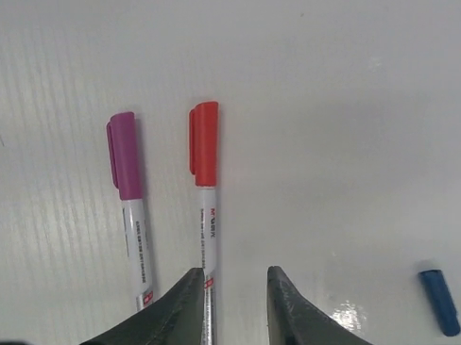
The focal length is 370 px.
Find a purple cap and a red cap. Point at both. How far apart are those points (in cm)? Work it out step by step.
Purple cap: at (122, 124), depth ≈ 17.4 cm
Red cap: at (204, 115), depth ≈ 17.9 cm
Difference in the image plane ≈ 3.9 cm
Depth difference = 17.9 - 17.4 = 0.5 cm
Distance = √(difference in the image plane² + depth difference²) = √(3.9² + 0.5²) = 3.9 cm
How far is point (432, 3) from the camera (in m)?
0.202
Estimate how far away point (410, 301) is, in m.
0.214
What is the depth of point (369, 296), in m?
0.210
